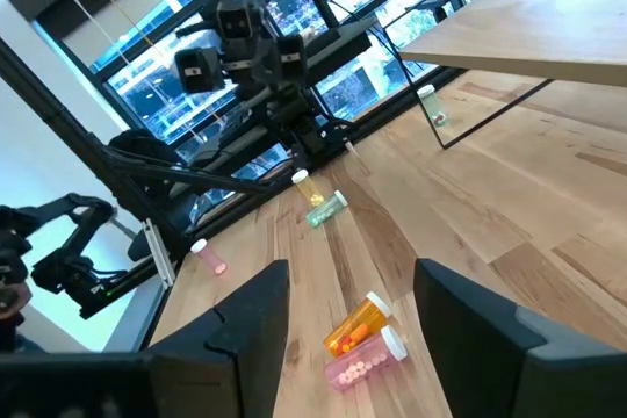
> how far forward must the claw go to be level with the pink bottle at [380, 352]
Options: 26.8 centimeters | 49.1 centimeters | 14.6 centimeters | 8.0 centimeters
14.6 centimeters
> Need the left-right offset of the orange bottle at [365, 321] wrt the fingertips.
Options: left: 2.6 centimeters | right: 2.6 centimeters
right: 2.6 centimeters
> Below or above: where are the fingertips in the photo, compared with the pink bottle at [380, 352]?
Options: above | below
above
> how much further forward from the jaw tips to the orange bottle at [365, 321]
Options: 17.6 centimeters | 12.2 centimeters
17.6 centimeters
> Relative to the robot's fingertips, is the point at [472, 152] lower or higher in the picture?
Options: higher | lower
higher
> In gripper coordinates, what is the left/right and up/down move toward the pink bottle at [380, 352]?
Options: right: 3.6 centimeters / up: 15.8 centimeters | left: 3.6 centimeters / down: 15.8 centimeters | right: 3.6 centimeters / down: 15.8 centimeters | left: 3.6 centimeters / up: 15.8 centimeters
right: 3.6 centimeters / down: 15.8 centimeters
